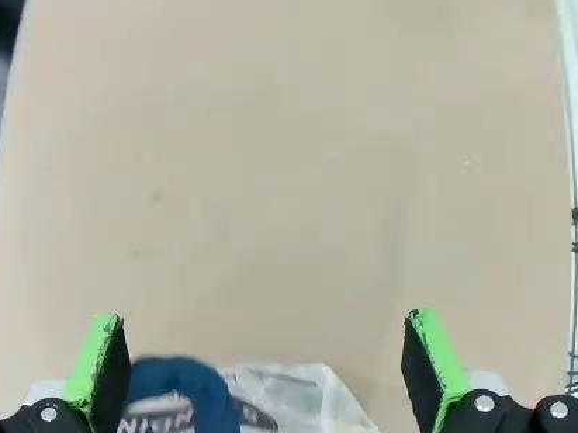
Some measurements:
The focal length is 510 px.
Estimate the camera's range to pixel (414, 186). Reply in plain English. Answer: I'd say 476 mm.
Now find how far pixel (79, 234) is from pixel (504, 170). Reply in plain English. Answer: About 424 mm, straight-line.
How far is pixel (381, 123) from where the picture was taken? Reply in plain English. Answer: It's about 481 mm away.
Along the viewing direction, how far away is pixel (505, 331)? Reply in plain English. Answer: It's 462 mm away.
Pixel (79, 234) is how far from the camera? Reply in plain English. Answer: The camera is 468 mm from pixel (79, 234).
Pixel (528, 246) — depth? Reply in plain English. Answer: The camera is 472 mm from pixel (528, 246).
